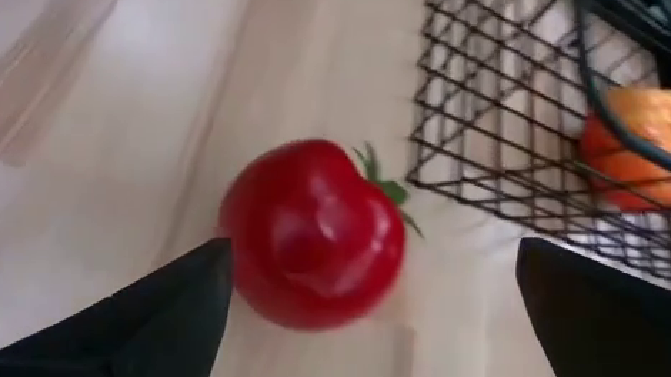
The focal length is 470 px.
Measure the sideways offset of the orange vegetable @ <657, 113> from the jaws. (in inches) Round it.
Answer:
7 inches to the right, roughly.
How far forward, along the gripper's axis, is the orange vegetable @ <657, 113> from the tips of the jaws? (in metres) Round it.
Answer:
That'd be 0.18 metres.
